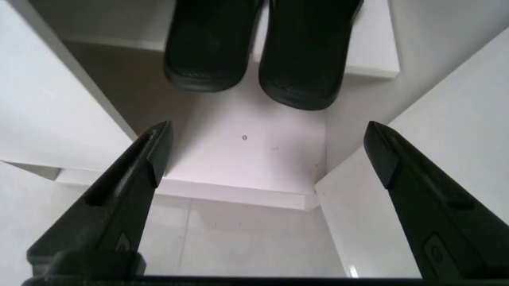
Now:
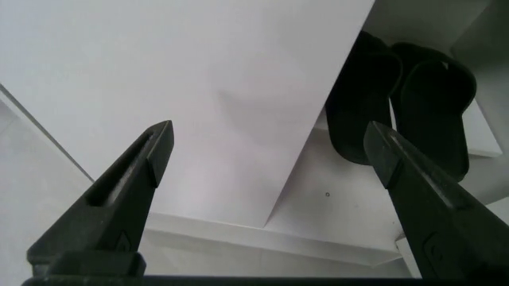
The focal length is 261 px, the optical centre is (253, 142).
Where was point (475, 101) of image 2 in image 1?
[393, 0]
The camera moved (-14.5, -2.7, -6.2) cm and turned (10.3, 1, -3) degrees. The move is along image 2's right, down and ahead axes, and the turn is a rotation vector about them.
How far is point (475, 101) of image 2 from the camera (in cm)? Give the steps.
In image 1: (393, 0)
Lens distortion: small
With the camera's turn undone = (393, 0) rotated by (-10.3, -1, 3) degrees = (383, 63)
Parallax in x = 383 - 475 = -92 px
Pixels from centre = 383 - 253 = 130 px
Depth = (focal length * move right - pixels from centre * move ahead) / parallax = (261 * (-14.5) - 130 * (-6.2)) / (-92) = (-3784.5 - (-806)) / (-92) = -2978.5 / (-92) = 32.4 cm
